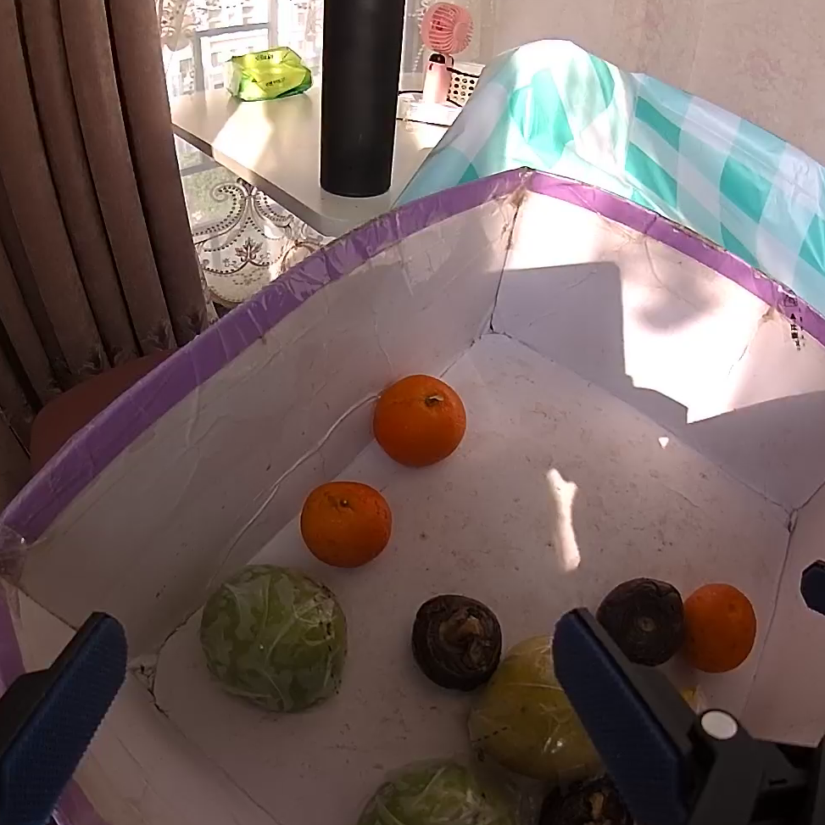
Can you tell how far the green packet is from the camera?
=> around 656 millimetres
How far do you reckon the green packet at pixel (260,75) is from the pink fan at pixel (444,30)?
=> around 299 millimetres
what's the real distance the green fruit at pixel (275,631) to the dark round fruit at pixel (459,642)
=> around 69 millimetres
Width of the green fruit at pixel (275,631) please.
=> around 55 millimetres
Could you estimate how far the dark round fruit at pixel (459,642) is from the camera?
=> around 187 millimetres
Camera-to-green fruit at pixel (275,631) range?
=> around 180 millimetres
